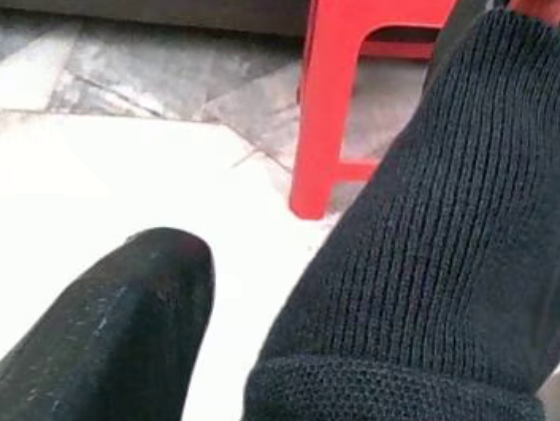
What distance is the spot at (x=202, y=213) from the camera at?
108.9 cm
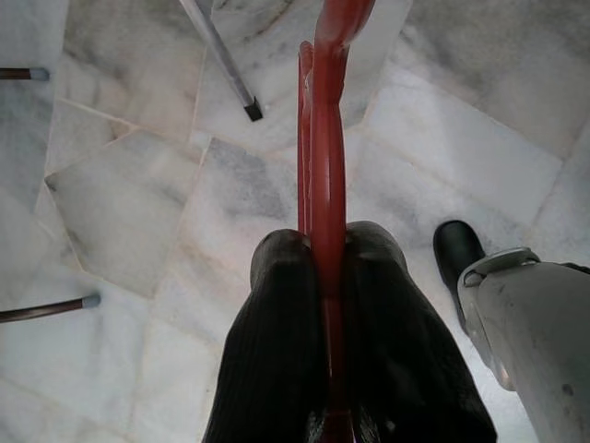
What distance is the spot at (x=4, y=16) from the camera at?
77.6 cm
